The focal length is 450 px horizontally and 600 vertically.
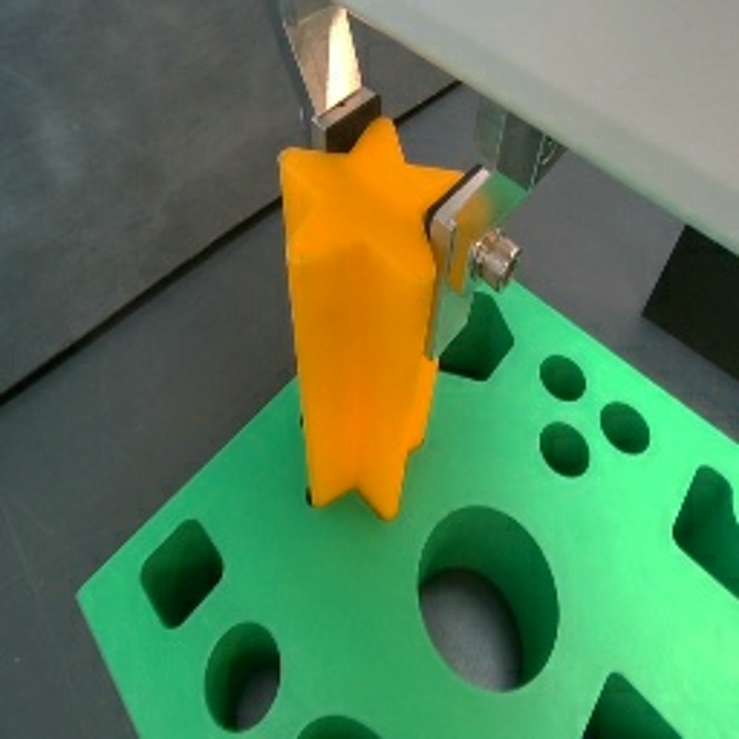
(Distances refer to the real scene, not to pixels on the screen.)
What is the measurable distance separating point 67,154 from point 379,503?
0.265 m

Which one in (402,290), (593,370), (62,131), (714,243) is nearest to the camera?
(402,290)

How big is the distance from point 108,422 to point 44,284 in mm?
81

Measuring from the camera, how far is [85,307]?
0.293 metres

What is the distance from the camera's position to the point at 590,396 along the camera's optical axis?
0.697 ft

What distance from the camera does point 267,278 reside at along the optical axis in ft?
1.073

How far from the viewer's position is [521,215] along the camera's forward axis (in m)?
0.363

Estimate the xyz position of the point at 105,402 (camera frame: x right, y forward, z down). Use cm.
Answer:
(-15.6, 27.5, 1.4)

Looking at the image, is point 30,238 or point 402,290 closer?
point 402,290

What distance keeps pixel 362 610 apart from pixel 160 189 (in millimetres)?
263

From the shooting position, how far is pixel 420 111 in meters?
0.448

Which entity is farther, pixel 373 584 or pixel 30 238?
pixel 30 238

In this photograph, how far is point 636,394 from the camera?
213 millimetres

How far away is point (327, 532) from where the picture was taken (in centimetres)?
18.2

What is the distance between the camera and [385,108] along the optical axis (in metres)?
0.426

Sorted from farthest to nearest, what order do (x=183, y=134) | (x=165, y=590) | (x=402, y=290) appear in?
(x=183, y=134), (x=165, y=590), (x=402, y=290)

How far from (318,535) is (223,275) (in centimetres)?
19.8

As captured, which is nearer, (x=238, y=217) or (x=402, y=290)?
(x=402, y=290)

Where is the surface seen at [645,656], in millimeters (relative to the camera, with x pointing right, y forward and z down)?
(100, 158, 75)

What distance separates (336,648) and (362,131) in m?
0.132

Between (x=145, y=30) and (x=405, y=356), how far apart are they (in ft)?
0.986

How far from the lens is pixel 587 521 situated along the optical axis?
0.182 metres

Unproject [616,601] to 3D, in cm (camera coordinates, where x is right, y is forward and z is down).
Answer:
(9.5, 16.7, 6.4)
